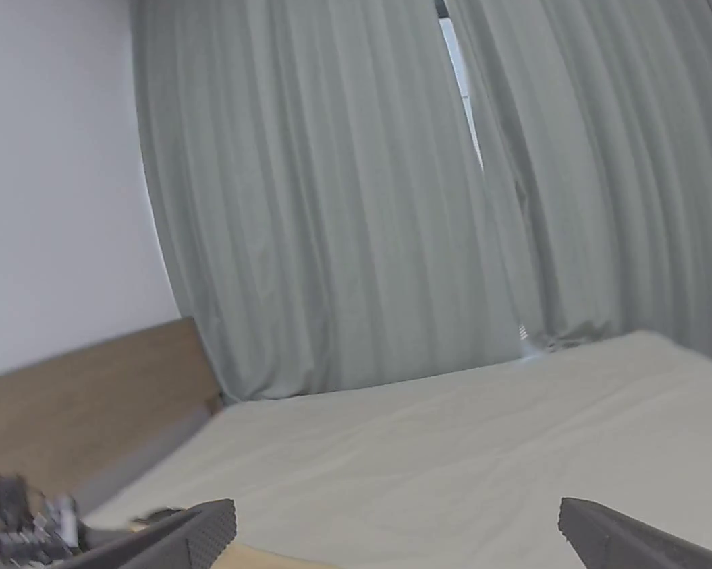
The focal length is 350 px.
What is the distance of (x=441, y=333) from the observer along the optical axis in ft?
4.537

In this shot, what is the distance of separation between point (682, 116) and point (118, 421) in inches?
97.04

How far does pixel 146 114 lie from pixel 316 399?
5.425 ft

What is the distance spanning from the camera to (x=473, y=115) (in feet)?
4.161

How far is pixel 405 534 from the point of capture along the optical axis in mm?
526

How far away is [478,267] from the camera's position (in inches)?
51.89

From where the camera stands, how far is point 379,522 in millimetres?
581

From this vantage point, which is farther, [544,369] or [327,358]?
[327,358]

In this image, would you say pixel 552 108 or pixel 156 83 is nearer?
pixel 552 108

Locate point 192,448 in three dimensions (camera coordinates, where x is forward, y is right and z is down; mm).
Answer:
(1187, -642, 605)

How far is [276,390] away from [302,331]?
336 mm

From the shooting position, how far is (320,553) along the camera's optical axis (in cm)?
53.1

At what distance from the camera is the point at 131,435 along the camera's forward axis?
1.096 m

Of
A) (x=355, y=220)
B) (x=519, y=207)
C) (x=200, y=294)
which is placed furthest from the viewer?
(x=200, y=294)

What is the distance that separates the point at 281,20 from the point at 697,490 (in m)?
2.100

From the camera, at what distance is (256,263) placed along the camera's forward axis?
1.539 meters

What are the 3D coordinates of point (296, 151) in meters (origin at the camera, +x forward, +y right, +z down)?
(1.469, -0.259, -0.571)

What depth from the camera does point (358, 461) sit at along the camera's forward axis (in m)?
0.839

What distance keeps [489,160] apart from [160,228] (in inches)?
60.03

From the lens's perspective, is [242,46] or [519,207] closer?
[519,207]

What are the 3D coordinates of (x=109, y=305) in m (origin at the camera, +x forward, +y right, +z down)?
(1.290, -1.017, 0.062)

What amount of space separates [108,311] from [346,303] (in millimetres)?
994

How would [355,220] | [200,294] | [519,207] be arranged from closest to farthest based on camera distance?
1. [519,207]
2. [355,220]
3. [200,294]
